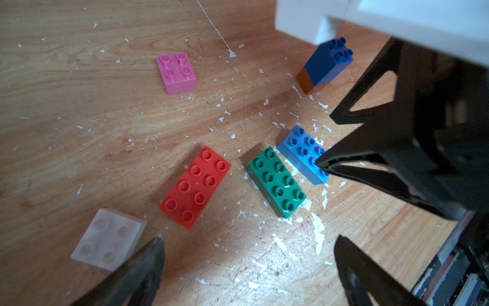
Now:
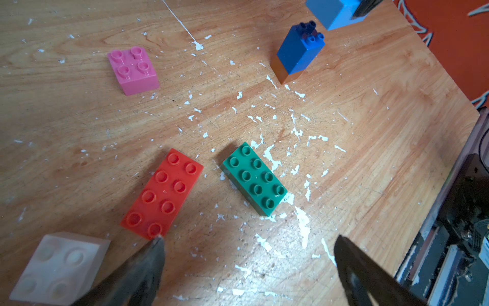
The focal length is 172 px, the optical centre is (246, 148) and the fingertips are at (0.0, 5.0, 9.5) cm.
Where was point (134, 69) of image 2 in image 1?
[178, 72]
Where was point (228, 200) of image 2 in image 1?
[249, 199]
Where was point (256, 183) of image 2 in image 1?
[278, 186]
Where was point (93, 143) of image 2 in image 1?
[138, 134]
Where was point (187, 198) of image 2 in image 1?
[215, 192]
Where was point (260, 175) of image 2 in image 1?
[282, 179]
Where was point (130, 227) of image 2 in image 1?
[167, 211]
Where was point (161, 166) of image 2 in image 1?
[196, 160]
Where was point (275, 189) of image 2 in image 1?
[295, 194]
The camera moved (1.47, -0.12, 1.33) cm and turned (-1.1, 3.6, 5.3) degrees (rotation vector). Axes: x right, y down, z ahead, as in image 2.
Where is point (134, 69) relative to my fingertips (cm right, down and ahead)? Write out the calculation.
Match in image 1: (178, 72)
Lens distortion: small
With the camera's turn undone = (178, 72) rotated by (1.1, -3.6, -5.3) degrees = (157, 73)
Disparity in x = 157 - 134 = 23 px
Pixels from centre = 157 - 246 = -89 px
Depth = (focal length · move right - pixels from centre · move ahead) / disparity = (172 · 1.47 - (-89) · 1.33) / 23 = (252.84 - (-118.37)) / 23 = 371.21 / 23 = 16.1 cm
Right of the camera ≈ -10.6 cm
Down from the camera ≈ -7.0 cm
Offset = (right, down, depth) - fingertips = (-10.6, -7.0, 16.1) - (0.0, 5.0, 9.5) = (-10.6, -12.0, 6.6) cm
Would closing now pinch that exact spot? no
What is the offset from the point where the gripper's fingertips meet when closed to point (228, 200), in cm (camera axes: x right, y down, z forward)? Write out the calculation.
Match in image 1: (249, 199)
Lens distortion: small
With the camera's turn undone = (249, 199) rotated by (1.1, -3.6, -5.3) degrees = (243, 195)
Disparity in x = 243 - 228 = 15 px
Pixels from centre = 243 - 246 = -3 px
Depth = (focal length · move right - pixels from centre · move ahead) / disparity = (172 · 1.47 - (-3) · 1.33) / 15 = (252.84 - (-3.99)) / 15 = 256.83 / 15 = 17.1 cm
Right of the camera ≈ -1.9 cm
Down from the camera ≈ 4.9 cm
Offset = (right, down, depth) - fingertips = (-1.9, 4.9, 17.1) - (0.0, 5.0, 9.5) = (-1.9, -0.1, 7.6) cm
Would closing now pinch that exact spot? no
